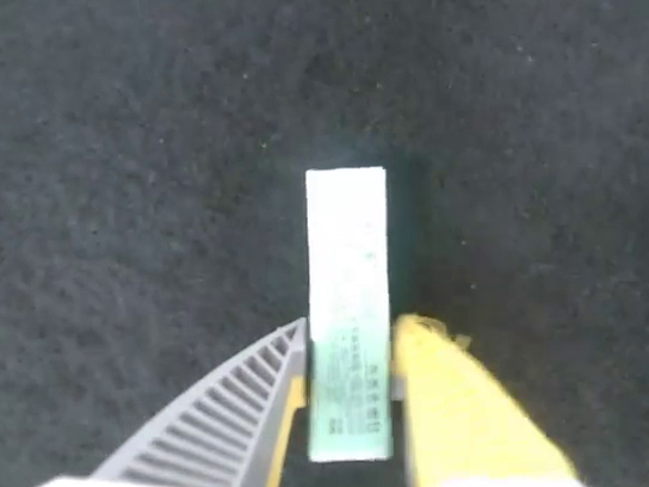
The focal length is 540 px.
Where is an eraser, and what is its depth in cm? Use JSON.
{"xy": [347, 250], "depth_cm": 11.3}
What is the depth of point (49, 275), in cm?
13.2
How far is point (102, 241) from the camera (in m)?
0.13
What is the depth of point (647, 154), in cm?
12.5
